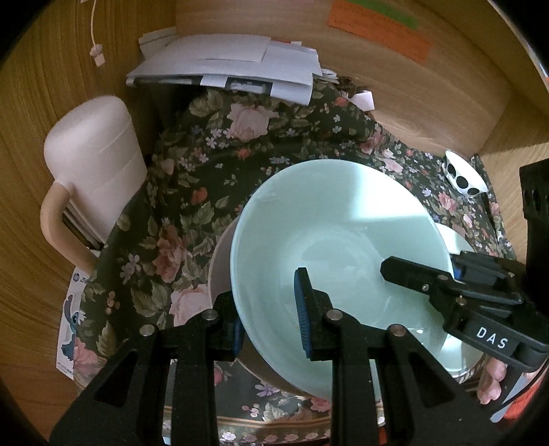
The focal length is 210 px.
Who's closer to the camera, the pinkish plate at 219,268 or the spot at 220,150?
pinkish plate at 219,268
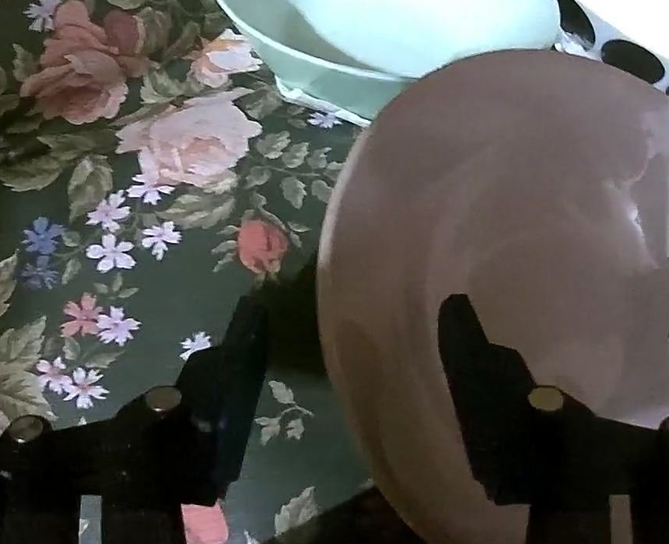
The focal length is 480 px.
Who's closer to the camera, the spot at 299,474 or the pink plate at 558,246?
spot at 299,474
